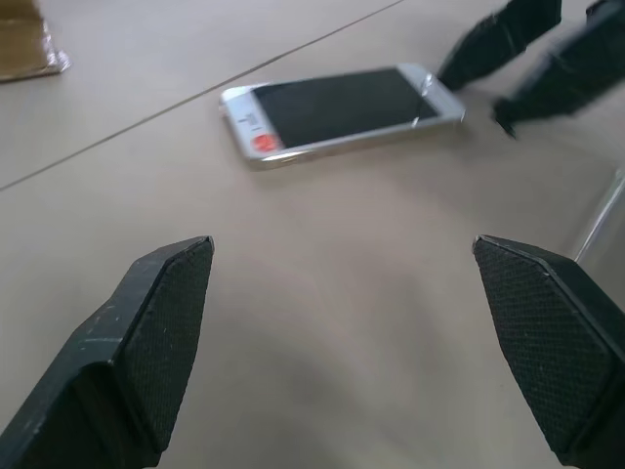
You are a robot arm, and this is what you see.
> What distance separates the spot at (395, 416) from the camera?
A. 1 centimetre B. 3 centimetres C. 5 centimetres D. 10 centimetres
D
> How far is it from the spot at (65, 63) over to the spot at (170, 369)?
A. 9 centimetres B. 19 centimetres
B
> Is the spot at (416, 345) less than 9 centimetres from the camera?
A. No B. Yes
A
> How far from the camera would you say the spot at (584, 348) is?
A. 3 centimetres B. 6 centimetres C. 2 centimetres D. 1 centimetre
B
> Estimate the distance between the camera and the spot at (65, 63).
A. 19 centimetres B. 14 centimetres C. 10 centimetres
A
